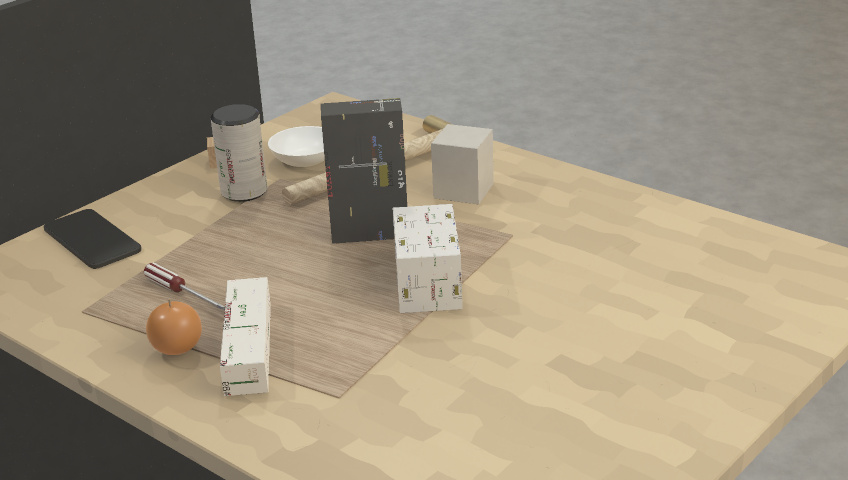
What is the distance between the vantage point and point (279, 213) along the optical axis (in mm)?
1764

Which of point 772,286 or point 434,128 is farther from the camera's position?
point 434,128

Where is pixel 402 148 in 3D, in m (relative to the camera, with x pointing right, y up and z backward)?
(-0.027, 0.115, -1.625)

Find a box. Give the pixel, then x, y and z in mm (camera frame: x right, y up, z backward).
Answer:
(246, 337), at (-195, -107, -1423)

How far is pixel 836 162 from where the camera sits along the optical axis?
3775 millimetres

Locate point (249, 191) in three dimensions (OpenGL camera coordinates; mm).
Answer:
(-242, 67, -1790)

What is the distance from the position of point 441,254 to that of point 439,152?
0.288m

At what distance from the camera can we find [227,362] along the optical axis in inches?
54.38

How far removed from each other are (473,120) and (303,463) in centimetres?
293.3

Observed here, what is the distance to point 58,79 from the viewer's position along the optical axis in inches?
76.87

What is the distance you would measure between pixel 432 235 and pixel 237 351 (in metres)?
0.282

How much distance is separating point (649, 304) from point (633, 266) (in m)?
0.090

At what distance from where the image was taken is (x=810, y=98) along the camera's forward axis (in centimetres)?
418.9

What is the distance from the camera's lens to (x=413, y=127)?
2.002m

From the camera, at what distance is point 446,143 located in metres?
1.743

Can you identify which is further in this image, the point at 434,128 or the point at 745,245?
the point at 434,128

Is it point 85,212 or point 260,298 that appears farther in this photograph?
point 85,212

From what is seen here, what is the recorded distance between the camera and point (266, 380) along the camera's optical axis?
139.1cm
